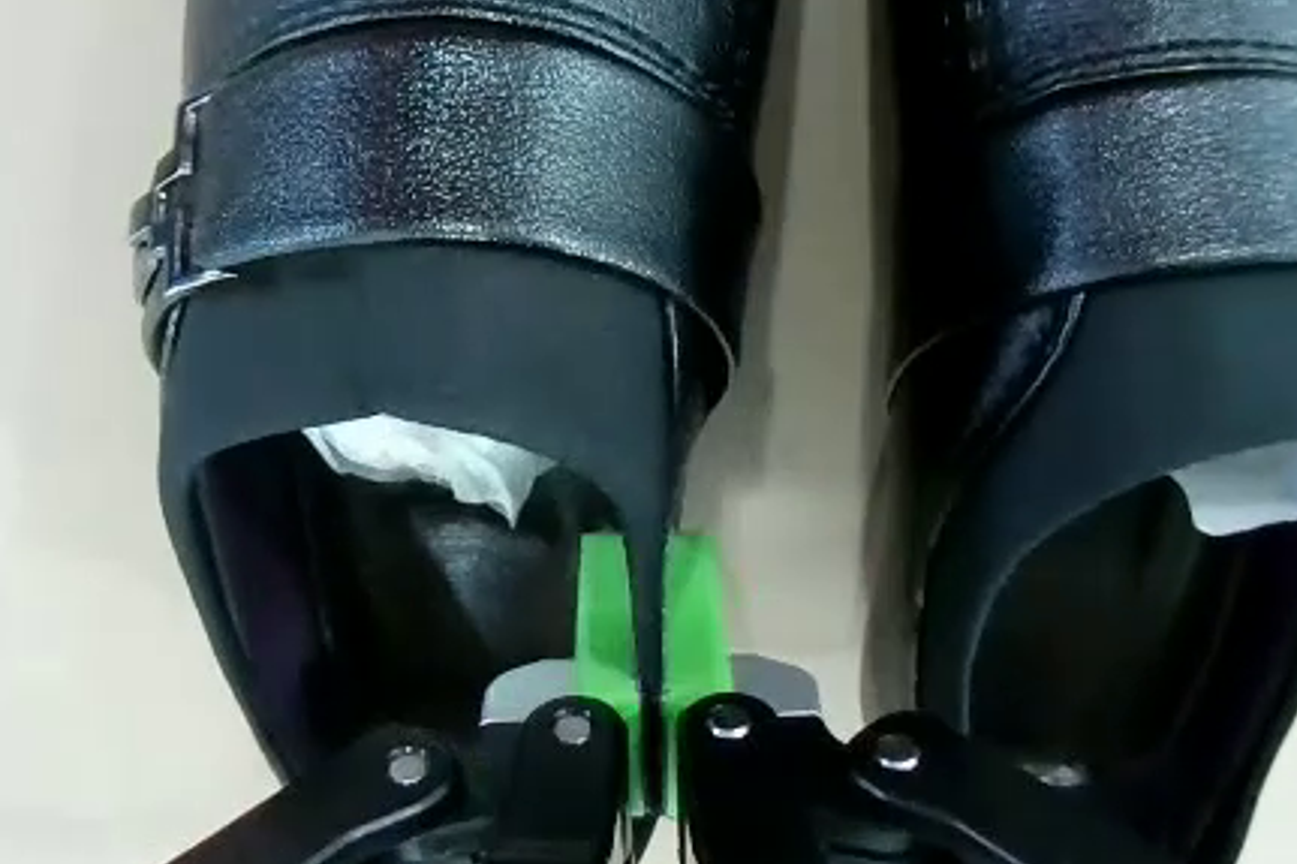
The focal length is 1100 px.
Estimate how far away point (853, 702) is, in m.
0.24
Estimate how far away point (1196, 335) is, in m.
0.10
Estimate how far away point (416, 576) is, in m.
0.16
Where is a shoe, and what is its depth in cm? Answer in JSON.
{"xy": [446, 218], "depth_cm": 10.5}
